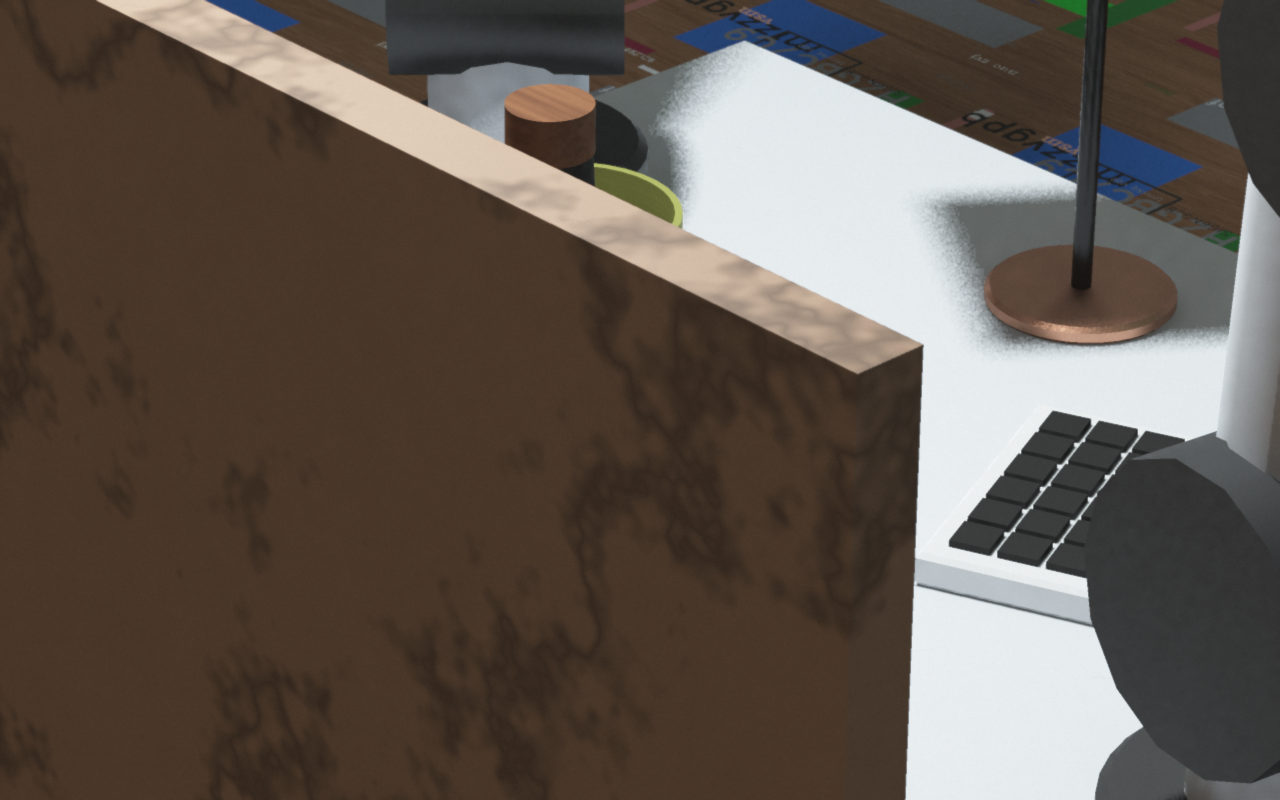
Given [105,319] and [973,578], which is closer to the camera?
[105,319]

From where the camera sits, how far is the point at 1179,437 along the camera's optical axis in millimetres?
1699

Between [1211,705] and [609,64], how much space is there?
0.550 m

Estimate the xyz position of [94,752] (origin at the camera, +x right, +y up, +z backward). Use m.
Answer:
(-0.152, -0.098, -1.227)

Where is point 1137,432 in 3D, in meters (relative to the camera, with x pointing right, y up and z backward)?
(0.192, -0.013, -1.699)

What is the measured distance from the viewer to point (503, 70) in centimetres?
183.2

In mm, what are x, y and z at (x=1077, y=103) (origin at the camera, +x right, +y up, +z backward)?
(381, 258, -3833)

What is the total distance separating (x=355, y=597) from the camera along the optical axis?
110.1cm

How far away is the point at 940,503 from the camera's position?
1.681 metres

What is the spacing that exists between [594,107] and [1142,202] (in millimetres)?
2257

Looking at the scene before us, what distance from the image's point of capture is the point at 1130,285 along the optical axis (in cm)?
182.6

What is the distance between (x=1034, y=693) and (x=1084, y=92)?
1.050 ft

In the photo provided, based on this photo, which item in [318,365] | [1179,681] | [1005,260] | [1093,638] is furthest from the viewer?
[1005,260]

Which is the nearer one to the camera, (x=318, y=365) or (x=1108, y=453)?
(x=318, y=365)

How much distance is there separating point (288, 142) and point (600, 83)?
2816 millimetres

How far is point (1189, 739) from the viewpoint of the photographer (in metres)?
1.388

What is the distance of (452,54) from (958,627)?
1.219 feet

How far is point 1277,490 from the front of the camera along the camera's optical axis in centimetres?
134.3

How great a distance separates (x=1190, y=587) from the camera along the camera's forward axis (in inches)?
53.81

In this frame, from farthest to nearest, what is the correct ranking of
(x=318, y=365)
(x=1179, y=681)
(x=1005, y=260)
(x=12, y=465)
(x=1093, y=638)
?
(x=1005, y=260) → (x=1093, y=638) → (x=1179, y=681) → (x=12, y=465) → (x=318, y=365)

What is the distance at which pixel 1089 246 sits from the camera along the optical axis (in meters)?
1.814

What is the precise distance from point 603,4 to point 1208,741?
0.541m

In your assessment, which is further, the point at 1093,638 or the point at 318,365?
the point at 1093,638
